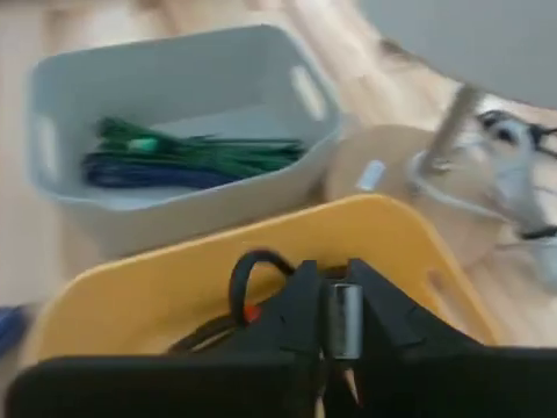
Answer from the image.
The estimated depth of the spot at 484,52 from the camera is 0.125 m.
The estimated depth of the spot at 556,182 from the camera is 0.338 m.
The estimated depth of the spot at 280,215 from the camera is 0.310 m.
